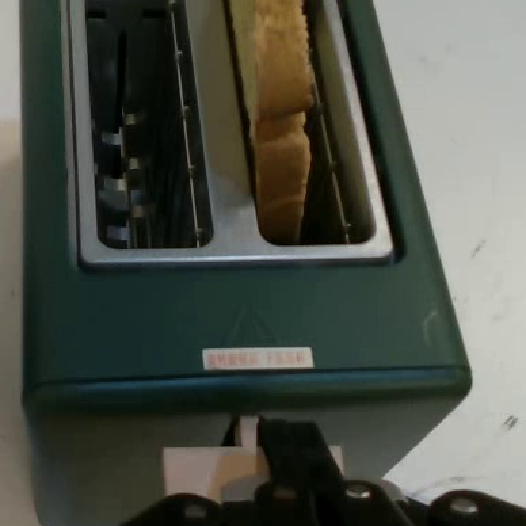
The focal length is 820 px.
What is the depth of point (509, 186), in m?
0.451
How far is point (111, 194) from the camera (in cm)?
34.5
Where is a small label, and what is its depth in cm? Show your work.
Location: (259, 359)
Opposite edges: (202, 359), (312, 359)
Span in pixels = 312 - 202 = 110 px
True span ≈ 3.0 cm
Distance = focal length · true span / span in pixels = 820 · 3.0 / 110 = 22.4 cm
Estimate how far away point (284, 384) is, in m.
0.219
